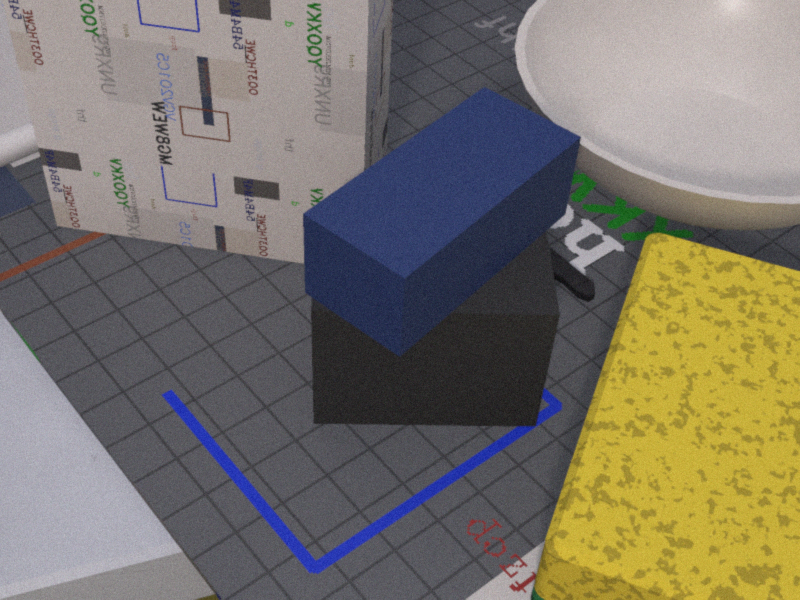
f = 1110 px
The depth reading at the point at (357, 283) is 24.3cm.
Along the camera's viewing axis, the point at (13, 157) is 34.9cm out.
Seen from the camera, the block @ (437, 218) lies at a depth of 24.3cm.
